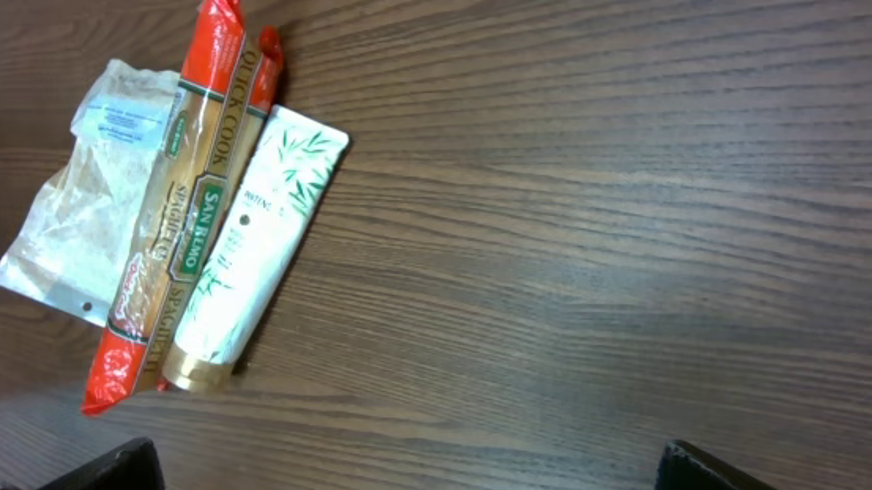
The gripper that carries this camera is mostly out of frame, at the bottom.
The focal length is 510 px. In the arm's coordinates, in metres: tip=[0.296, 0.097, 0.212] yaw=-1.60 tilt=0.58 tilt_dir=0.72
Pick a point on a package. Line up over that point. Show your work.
Package: at (232, 65)
Where the gripper would land: (562, 335)
Gap right in the picture ≈ -0.204 m
Gap up in the picture ≈ 0.171 m
Picture right, in the arm's axes = (cos(yaw), sin(yaw)) = (cos(-1.60), sin(-1.60)) = (-0.029, -1.000)
Picture up, in the arm's axes = (-sin(yaw), cos(yaw)) = (1.000, -0.029)
Move = gap right × picture right + gap up × picture up = -0.204 × (-0.029, -1.000) + 0.171 × (1.000, -0.029) = (0.177, 0.199) m
New position = tip + move = (0.296, 0.097) + (0.177, 0.199) = (0.473, 0.296) m
Length of the move = √(0.177² + 0.199²) = 0.266 m
Lined up before the move (within 0.02 m)? 0.266 ≥ 0.02, so no
